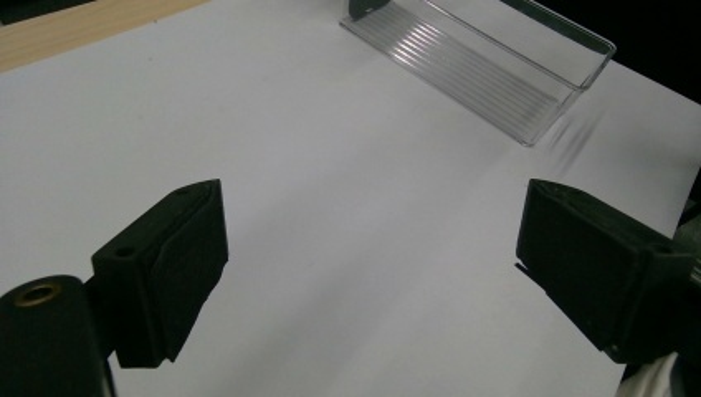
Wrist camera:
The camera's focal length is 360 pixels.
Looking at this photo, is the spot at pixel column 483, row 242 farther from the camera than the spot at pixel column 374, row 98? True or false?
False

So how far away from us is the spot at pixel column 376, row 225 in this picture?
The spot at pixel column 376, row 225 sits about 0.272 meters away.

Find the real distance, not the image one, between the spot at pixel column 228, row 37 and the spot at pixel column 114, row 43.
Straight line: 0.104 meters.

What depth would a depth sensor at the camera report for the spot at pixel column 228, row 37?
I'd estimate 0.365 meters.

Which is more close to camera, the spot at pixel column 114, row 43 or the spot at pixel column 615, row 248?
That's the spot at pixel column 615, row 248.

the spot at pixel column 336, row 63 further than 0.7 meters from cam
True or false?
False

